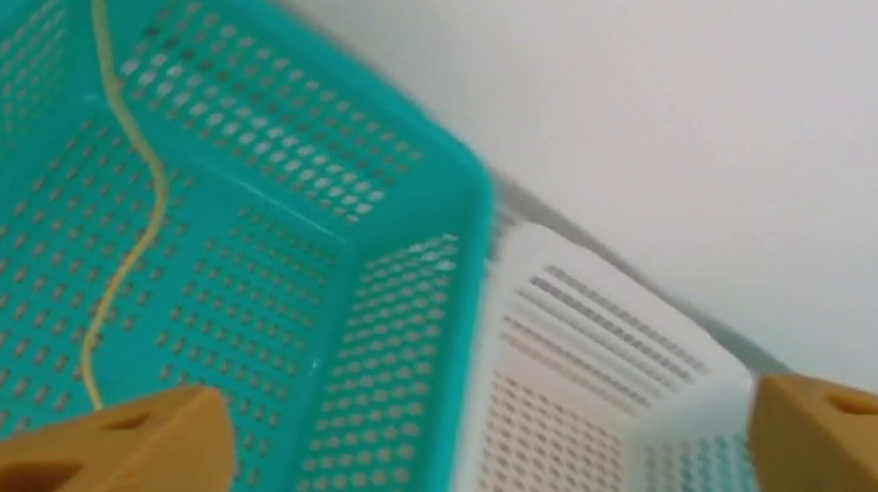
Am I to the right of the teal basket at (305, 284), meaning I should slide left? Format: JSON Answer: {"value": true}
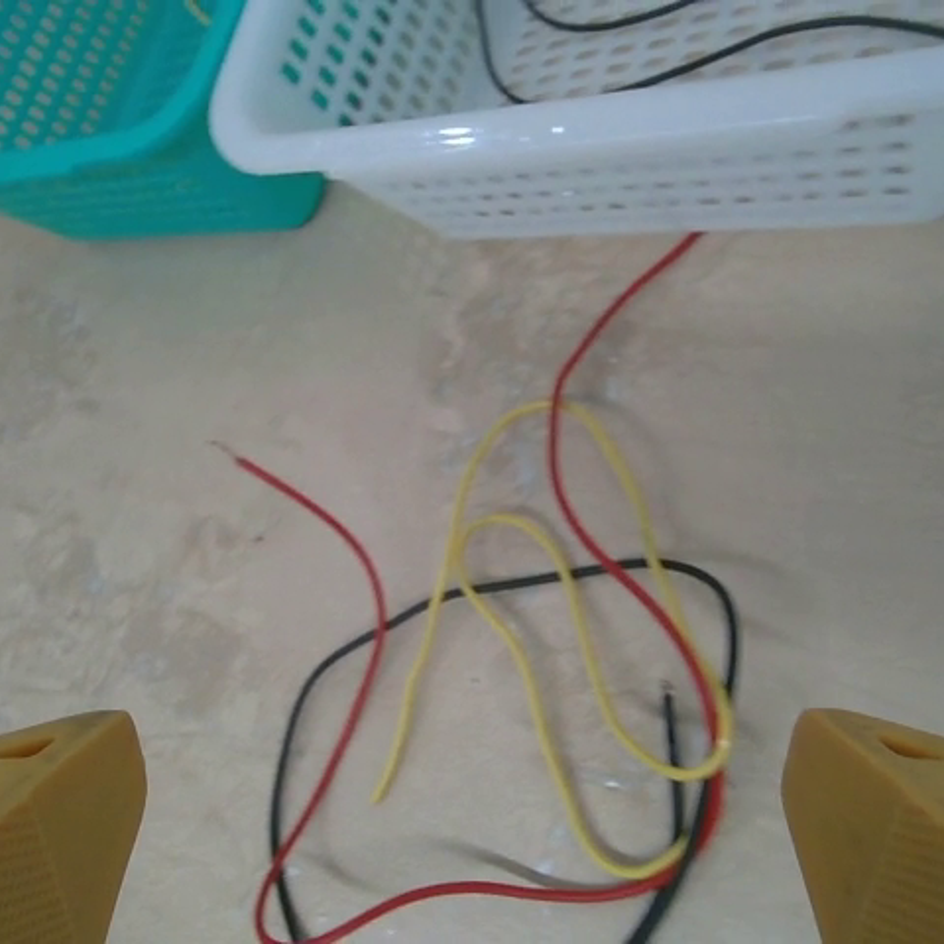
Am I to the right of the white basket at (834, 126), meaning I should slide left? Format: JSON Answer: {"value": false}
